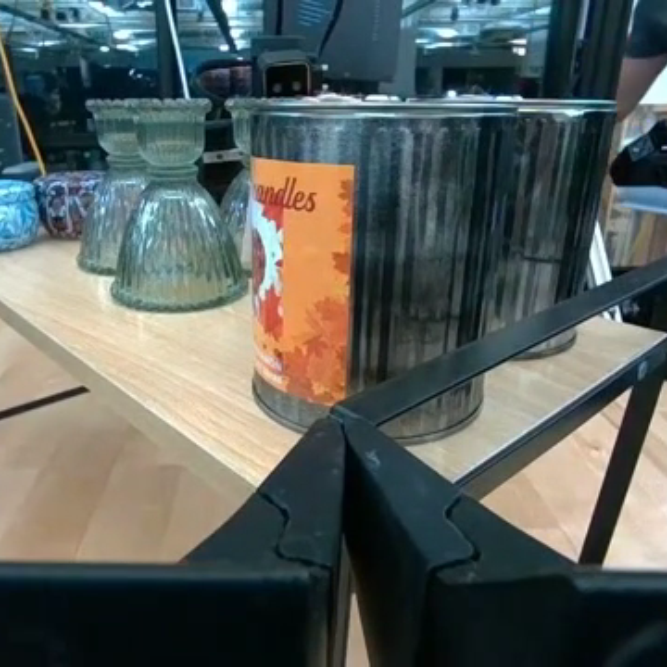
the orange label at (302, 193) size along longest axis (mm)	63
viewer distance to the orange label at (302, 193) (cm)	15.0
